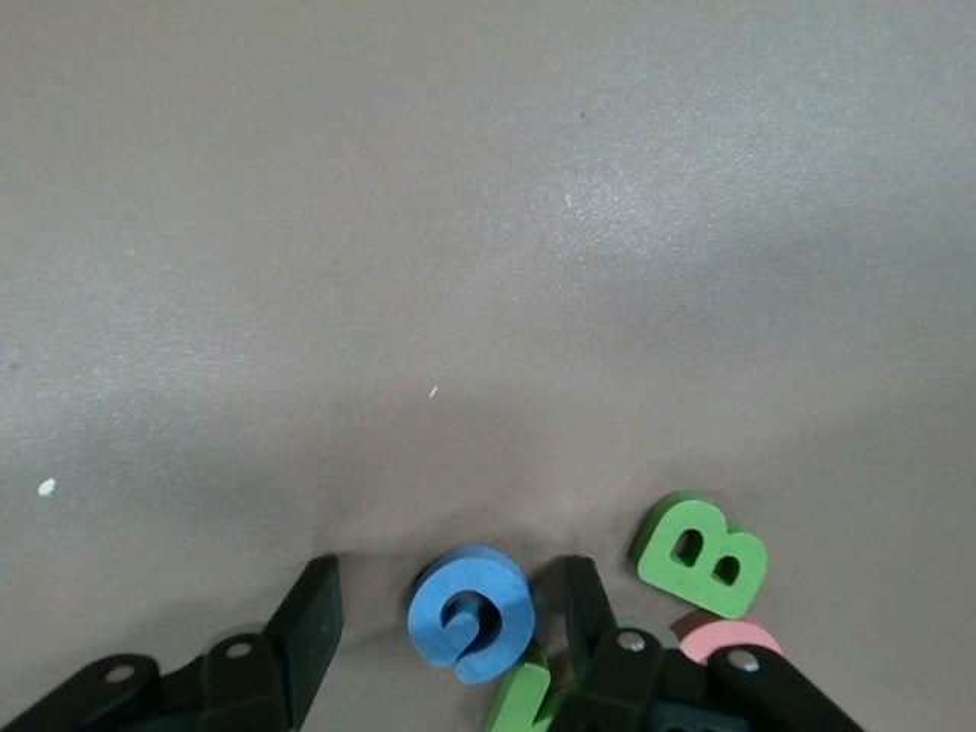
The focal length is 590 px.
**Question:** Estimate the camera's range to the curled blue letter @ 475,612. [mm] Use a full sentence.
**Answer:** Relative to the camera, the curled blue letter @ 475,612 sits at a depth of 153 millimetres.

**Question:** side-to-side offset of the curled blue letter @ 475,612 from fingertips
[mm] Use a full sentence.
**Answer:** The lateral offset of the curled blue letter @ 475,612 from the gripper fingertips is 6 millimetres to the right.

